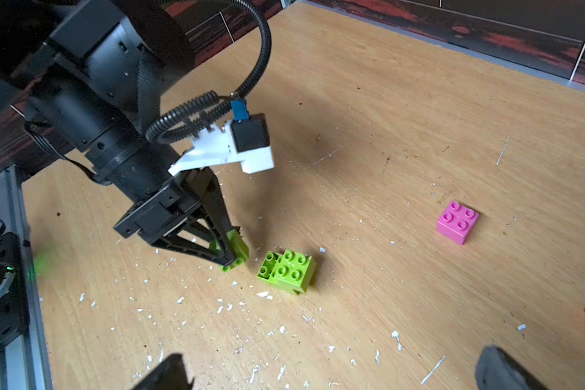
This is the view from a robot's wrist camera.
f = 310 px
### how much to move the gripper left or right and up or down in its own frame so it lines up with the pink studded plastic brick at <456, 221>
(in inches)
right: 5.4 in / down: 3.2 in

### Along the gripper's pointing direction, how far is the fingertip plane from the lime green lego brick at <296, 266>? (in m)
0.197 m

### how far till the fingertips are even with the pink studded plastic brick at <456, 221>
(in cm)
21.5 cm

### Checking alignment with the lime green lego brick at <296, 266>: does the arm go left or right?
left

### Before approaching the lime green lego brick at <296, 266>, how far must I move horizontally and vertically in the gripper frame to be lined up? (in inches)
left: 1.3 in / down: 4.9 in

